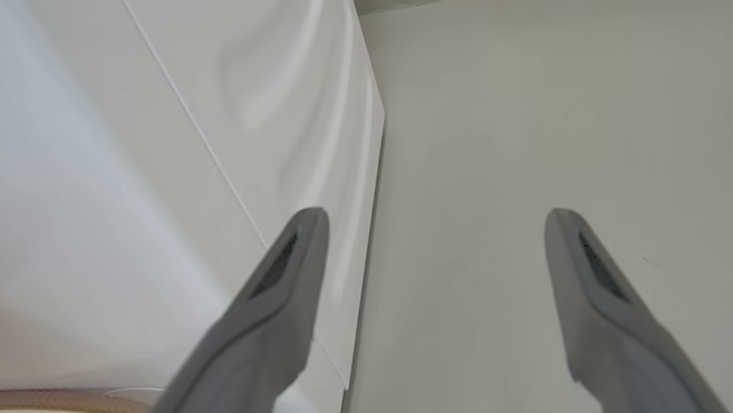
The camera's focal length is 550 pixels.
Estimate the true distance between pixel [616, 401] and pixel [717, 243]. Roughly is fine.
0.53 m
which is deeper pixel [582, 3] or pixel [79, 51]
Pixel [582, 3]
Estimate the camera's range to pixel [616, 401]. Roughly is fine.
0.07 m
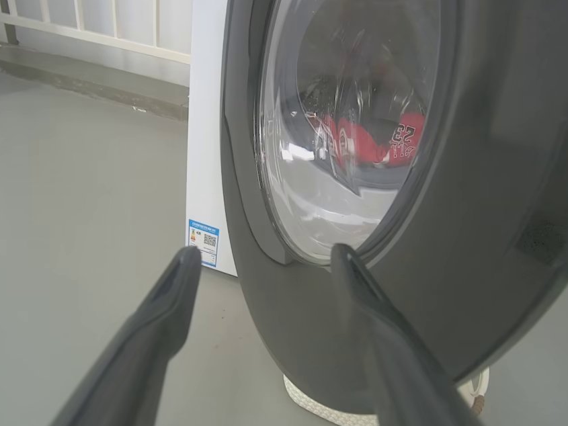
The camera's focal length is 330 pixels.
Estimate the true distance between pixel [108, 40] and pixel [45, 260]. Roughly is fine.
1.02 m
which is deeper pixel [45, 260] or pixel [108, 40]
Pixel [108, 40]
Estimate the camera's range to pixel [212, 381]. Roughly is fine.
0.55 m
